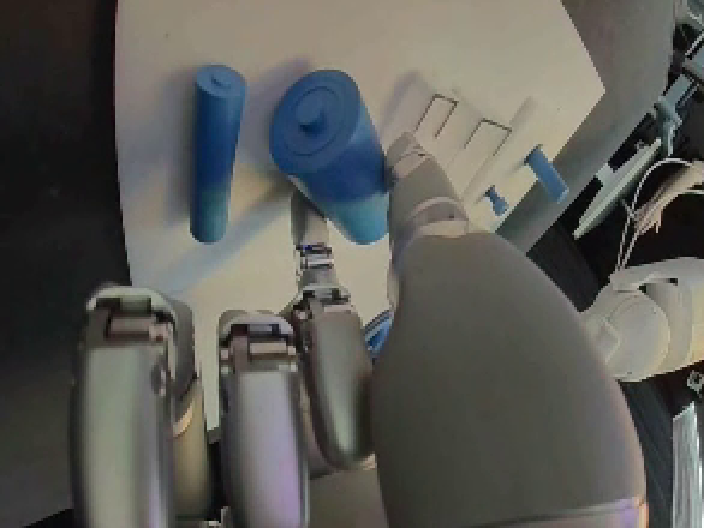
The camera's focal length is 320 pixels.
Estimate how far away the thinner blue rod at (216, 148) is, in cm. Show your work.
True size ~ 4.9 cm
Edges: (211, 241), (222, 66)
Size in pixels = sqrt((222 - 211)**2 + (241 - 66)**2) = 175 px
Distance = focal length * true size / size in pixels = 320 * 4.9 / 175 = 9.0 cm
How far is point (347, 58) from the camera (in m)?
0.11
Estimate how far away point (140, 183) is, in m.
0.09
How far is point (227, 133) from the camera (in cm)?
8.2
